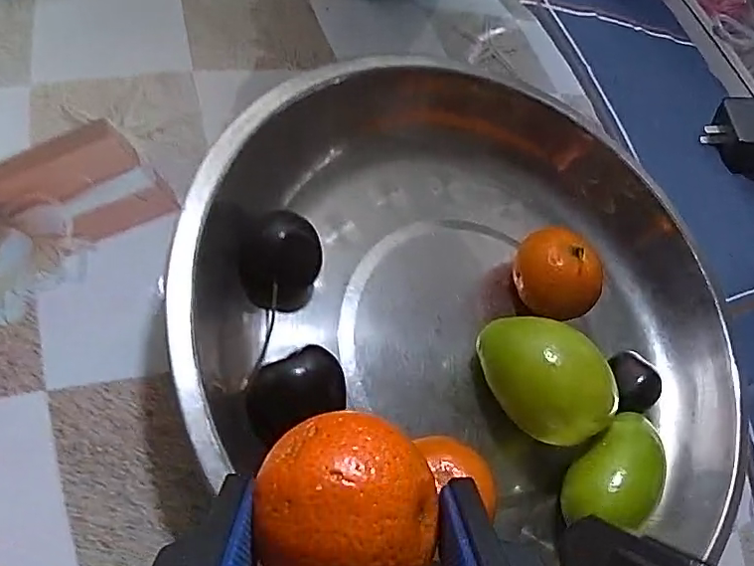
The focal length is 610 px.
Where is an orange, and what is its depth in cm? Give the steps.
Location: (345, 493)
Edges: (253, 513), (437, 513)
Size in the image = 437 − 253 = 184 px
True size ≈ 3.2 cm
Depth = focal length × true size ÷ size in the image = 610 × 3.2 ÷ 184 = 10.6 cm
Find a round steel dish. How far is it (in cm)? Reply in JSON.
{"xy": [422, 170], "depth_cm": 24.5}
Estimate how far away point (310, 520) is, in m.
0.097
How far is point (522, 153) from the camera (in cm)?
25.6
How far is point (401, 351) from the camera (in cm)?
21.3
